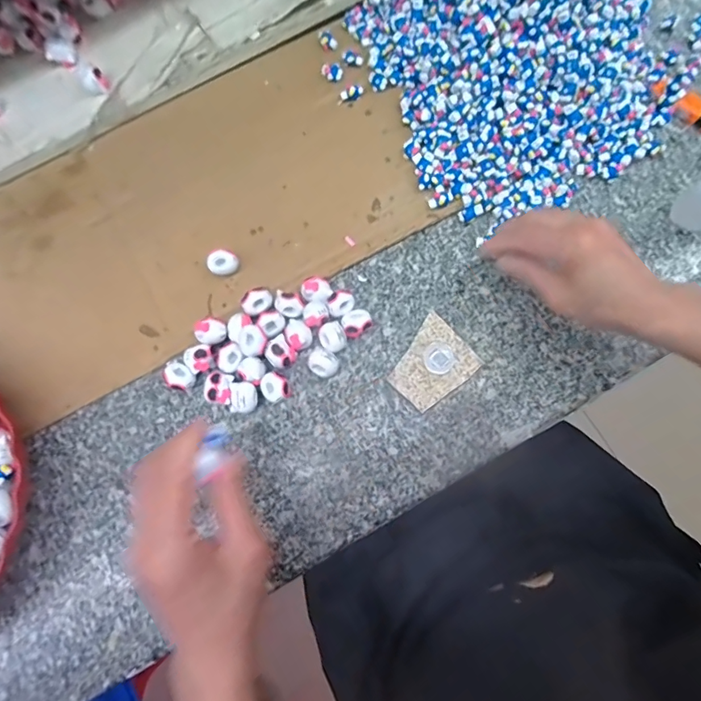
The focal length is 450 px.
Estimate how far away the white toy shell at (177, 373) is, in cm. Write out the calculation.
Opposite edges: (162, 376), (195, 376)
Real size ≈ 2.8 cm
Size in pixels = 195 - 162 = 33 px
Depth = focal length · real size / size in pixels = 450 · 2.8 / 33 = 38.2 cm
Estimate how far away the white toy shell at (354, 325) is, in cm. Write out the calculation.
Opposite edges: (343, 330), (371, 316)
Real size ≈ 2.7 cm
Size in pixels = √((371 - 343)² + (330 - 316)²) = 31 px
Depth = focal length · real size / size in pixels = 450 · 2.7 / 31 = 39.2 cm
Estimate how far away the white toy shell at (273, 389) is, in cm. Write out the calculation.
Opposite edges: (275, 371), (275, 403)
Real size ≈ 2.6 cm
Size in pixels = 403 - 371 = 32 px
Depth = focal length · real size / size in pixels = 450 · 2.6 / 32 = 36.6 cm
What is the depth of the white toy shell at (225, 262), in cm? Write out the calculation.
Opposite edges: (206, 262), (239, 262)
Real size ≈ 3.0 cm
Size in pixels = 239 - 206 = 33 px
Depth = focal length · real size / size in pixels = 450 · 3.0 / 33 = 40.9 cm
